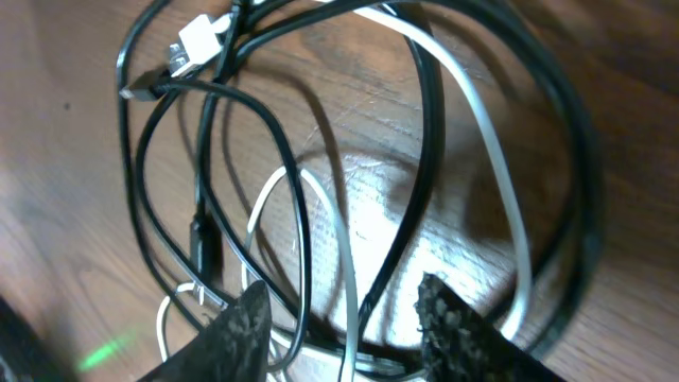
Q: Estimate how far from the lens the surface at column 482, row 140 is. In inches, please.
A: 3.8
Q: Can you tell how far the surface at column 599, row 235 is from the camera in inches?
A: 3.5
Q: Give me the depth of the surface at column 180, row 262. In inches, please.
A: 6.8
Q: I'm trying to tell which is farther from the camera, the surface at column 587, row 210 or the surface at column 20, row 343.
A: surface at column 20, row 343
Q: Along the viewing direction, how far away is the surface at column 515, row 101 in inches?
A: 3.6
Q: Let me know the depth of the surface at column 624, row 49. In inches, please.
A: 3.0
